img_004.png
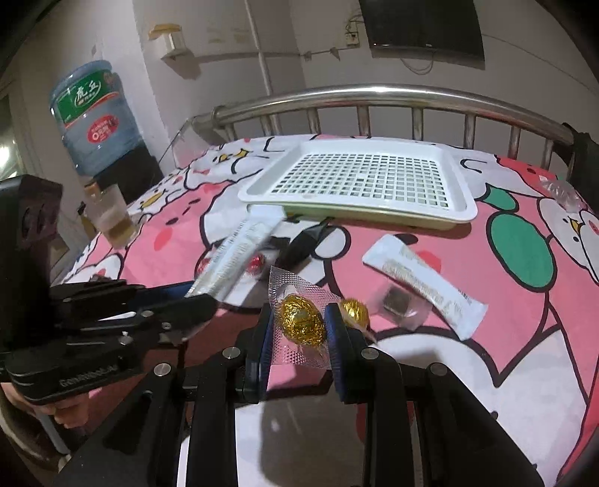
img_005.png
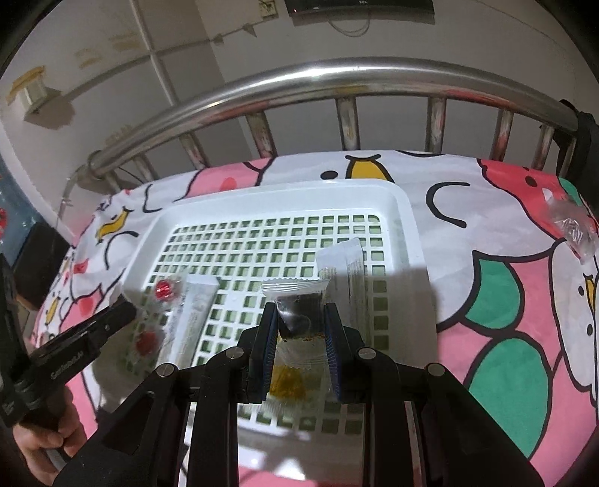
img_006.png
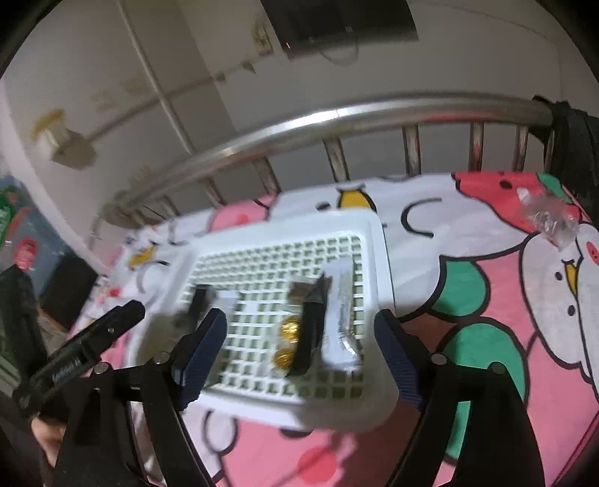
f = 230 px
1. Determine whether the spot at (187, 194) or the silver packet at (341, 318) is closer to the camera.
The silver packet at (341, 318).
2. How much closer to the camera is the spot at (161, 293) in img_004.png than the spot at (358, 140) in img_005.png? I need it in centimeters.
18.0 cm.
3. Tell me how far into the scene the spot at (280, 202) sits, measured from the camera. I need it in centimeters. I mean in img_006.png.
41.9 cm.
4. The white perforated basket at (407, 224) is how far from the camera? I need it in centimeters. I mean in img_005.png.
18.0 cm.
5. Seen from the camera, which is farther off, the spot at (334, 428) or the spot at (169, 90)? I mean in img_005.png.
The spot at (169, 90).
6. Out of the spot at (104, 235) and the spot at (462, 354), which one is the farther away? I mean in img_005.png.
The spot at (104, 235).
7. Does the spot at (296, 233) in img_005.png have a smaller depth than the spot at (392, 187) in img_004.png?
Yes.
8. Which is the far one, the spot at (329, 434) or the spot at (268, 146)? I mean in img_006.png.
The spot at (268, 146).
